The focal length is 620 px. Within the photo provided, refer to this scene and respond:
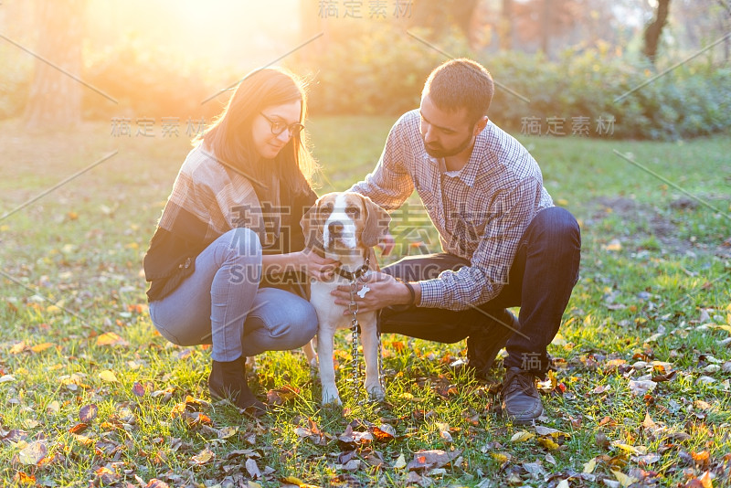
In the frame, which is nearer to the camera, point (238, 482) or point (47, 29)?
point (238, 482)

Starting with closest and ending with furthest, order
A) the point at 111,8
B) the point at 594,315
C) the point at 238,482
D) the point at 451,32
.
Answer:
the point at 238,482 < the point at 594,315 < the point at 451,32 < the point at 111,8

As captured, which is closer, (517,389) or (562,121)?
(517,389)

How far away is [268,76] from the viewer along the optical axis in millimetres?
3684

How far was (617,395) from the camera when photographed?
3.78 meters

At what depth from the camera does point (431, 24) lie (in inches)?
874

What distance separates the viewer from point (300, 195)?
4.10 metres

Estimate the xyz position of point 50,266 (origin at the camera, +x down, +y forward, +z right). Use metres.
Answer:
(0.24, 6.80, -3.43)

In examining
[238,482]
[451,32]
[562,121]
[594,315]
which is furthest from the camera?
[451,32]

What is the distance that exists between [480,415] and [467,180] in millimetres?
1402

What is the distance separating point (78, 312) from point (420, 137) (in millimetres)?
3545

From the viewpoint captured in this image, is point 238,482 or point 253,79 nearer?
point 238,482

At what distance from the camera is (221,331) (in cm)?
365

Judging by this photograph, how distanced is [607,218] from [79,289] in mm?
6583

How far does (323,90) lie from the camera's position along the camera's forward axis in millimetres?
16047

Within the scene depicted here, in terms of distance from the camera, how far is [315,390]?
401 centimetres

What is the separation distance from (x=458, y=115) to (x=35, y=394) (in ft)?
10.4

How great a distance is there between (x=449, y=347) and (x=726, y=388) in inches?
70.7

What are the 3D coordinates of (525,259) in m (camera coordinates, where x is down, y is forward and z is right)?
(0.09, 3.71, 0.95)

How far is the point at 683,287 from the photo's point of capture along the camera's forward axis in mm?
5477

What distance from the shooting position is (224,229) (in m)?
3.84

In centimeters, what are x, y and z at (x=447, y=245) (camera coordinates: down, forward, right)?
(1, 434, 57)

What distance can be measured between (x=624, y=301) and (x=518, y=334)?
7.16 feet
